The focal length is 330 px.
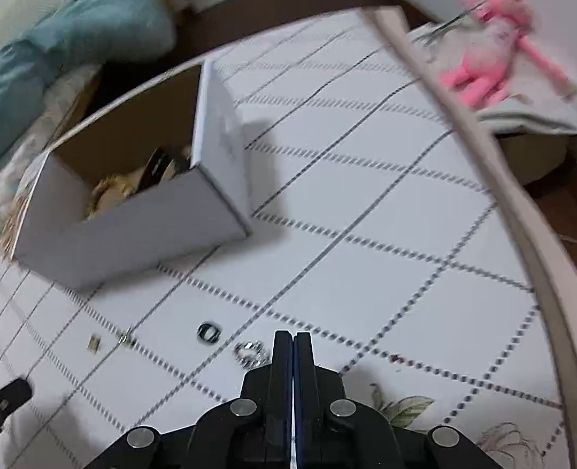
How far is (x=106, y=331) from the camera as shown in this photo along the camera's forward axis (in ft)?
0.691

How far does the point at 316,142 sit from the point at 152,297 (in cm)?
16.0

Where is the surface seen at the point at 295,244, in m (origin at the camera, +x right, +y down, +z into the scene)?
(0.004, 0.006, 0.198)

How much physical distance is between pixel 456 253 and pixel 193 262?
0.539ft

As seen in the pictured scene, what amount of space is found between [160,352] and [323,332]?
10.5 cm

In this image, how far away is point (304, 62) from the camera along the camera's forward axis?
0.296m

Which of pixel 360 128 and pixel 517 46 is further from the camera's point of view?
pixel 517 46

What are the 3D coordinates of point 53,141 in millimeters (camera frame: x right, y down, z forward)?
(-489, -202, 546)

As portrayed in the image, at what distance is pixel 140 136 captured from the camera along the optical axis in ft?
0.849

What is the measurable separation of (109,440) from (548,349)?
10.75 inches

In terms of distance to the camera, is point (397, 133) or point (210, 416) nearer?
point (210, 416)

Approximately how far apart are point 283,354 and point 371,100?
0.213 metres

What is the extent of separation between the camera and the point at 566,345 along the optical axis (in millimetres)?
125

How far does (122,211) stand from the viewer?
167mm

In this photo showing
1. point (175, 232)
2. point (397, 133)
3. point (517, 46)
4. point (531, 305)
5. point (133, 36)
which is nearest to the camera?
point (531, 305)

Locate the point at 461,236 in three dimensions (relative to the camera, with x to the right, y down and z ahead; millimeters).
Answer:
(97, 0, 169)

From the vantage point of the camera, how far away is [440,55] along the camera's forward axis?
0.605m

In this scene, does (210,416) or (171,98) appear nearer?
(210,416)

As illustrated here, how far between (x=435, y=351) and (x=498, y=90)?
62.8 centimetres

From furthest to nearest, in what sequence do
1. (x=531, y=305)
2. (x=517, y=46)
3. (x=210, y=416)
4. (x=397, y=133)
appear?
(x=517, y=46), (x=397, y=133), (x=531, y=305), (x=210, y=416)

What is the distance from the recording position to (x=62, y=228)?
0.243m

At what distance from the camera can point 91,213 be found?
27.1 centimetres

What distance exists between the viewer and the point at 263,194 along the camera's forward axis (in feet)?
0.738
